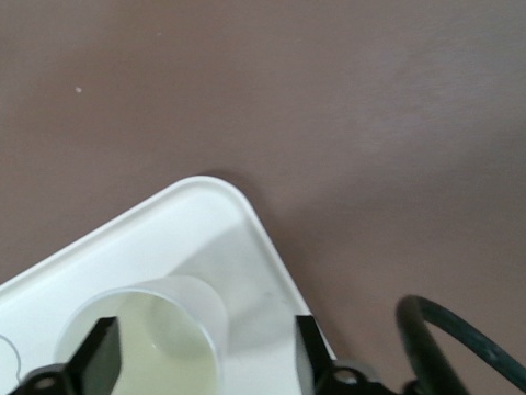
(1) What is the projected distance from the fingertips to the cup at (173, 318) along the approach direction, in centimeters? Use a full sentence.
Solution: Looking down the gripper's axis, the fingertips are behind the cup at (173, 318) by 9.0 cm.
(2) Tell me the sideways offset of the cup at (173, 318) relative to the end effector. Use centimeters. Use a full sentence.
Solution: The left/right displacement of the cup at (173, 318) relative to the tool tip is 2.5 cm left.
